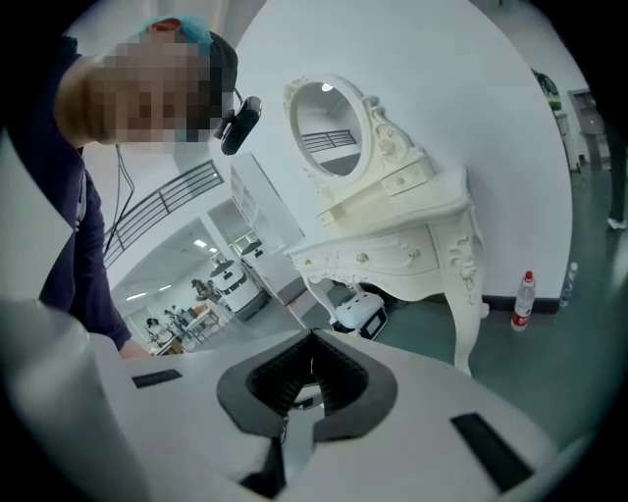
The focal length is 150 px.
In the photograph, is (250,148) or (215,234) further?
(215,234)

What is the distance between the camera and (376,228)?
319mm

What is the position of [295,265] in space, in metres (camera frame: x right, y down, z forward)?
(-0.120, 0.073, 0.946)

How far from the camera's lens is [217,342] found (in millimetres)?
2176

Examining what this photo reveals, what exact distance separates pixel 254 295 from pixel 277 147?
2.296 meters

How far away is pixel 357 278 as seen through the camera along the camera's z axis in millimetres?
552

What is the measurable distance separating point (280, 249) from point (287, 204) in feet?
1.601

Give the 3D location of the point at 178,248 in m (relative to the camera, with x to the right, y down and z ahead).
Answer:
(-3.670, -0.143, 3.176)

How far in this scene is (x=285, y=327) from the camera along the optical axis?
5.266 feet

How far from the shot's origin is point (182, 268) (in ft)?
12.135

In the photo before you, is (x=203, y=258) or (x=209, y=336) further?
(x=203, y=258)

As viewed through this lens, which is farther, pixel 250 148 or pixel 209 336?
pixel 209 336

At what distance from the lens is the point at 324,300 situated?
1.080 metres

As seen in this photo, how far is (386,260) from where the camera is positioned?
368 mm

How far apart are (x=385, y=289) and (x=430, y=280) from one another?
0.152 m

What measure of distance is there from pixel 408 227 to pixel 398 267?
0.113 meters

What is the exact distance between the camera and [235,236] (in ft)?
12.483
